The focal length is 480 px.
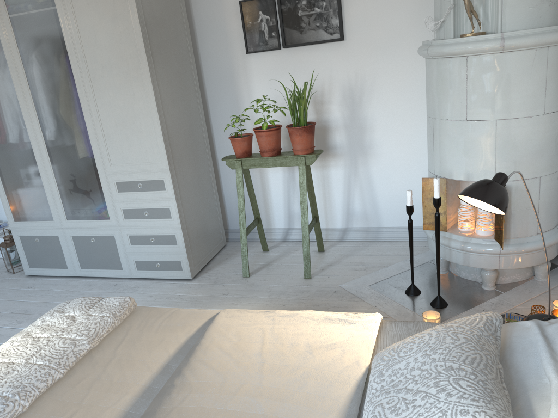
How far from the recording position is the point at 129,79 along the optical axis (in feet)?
9.48

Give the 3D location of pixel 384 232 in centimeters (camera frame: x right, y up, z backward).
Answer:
(77, -10, -352)

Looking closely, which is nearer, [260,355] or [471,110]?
[260,355]

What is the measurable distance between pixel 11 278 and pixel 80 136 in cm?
183

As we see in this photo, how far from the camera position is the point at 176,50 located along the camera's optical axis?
314 cm

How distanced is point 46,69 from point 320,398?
201 inches

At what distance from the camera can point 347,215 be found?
3585mm

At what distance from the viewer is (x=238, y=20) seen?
3316mm

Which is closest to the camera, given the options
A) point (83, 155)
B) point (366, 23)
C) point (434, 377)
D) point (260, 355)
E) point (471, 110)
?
point (434, 377)

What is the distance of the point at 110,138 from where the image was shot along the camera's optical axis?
3071mm

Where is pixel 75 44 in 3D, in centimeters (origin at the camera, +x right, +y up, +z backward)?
(-122, 104, -291)

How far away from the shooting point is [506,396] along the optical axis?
0.95 metres

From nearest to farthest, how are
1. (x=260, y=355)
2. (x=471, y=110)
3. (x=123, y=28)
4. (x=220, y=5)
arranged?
(x=260, y=355), (x=471, y=110), (x=123, y=28), (x=220, y=5)

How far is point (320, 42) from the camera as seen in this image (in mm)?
3181

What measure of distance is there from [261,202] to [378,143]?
101 centimetres

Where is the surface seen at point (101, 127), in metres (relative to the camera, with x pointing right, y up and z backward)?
(-1.12, 0.57, -3.06)

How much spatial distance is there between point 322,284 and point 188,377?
1764 millimetres

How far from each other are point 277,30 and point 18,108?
12.2ft

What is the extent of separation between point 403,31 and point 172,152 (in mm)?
1647

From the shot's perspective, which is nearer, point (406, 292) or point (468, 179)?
point (468, 179)

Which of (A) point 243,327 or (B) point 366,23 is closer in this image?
(A) point 243,327

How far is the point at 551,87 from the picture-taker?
231 cm

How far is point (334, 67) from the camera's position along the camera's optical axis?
324 cm
